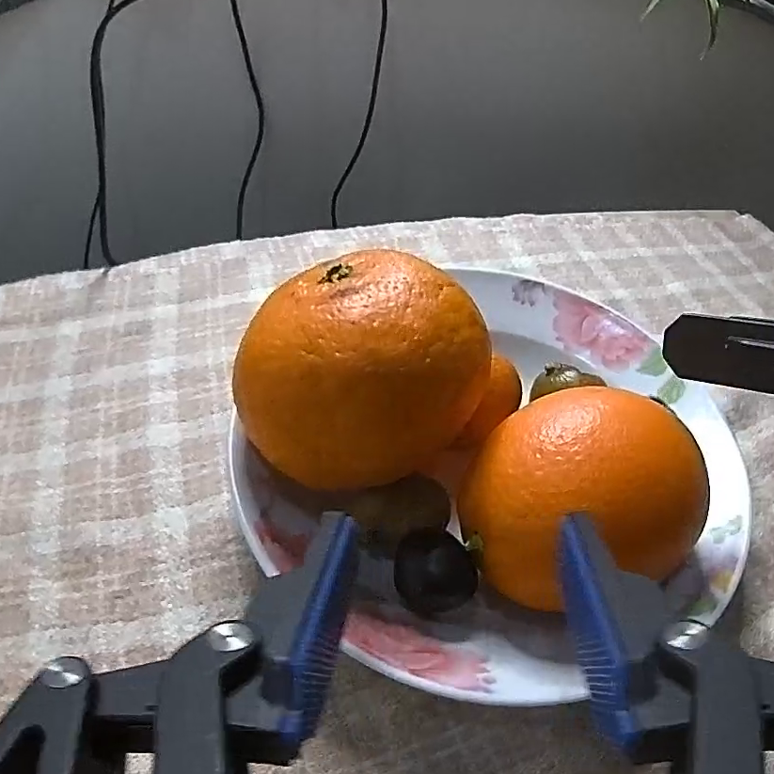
Query: Is the dark plum less than 4cm wide?
Result: yes
Query: The brown kiwi is where the flowered white plate at (x=729, y=506) has to end up. Which way does it move, left or right?
Result: left
Query: The flowered white plate at (x=729, y=506) doesn't move. Which way, right or left, does the dark plum need to travel in the image to reach it?
Result: right
